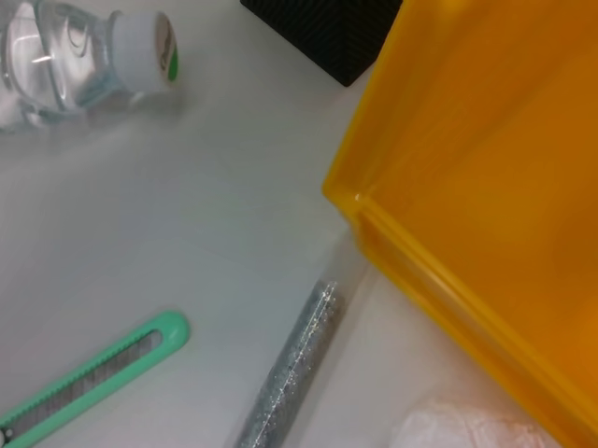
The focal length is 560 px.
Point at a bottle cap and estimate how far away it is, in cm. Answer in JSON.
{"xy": [139, 47], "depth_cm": 22.2}
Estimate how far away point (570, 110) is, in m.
0.236
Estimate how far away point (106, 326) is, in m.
0.235
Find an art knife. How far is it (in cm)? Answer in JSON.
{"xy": [93, 383], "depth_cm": 22.7}
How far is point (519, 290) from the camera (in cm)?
22.4
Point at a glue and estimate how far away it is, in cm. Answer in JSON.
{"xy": [294, 368], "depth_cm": 21.6}
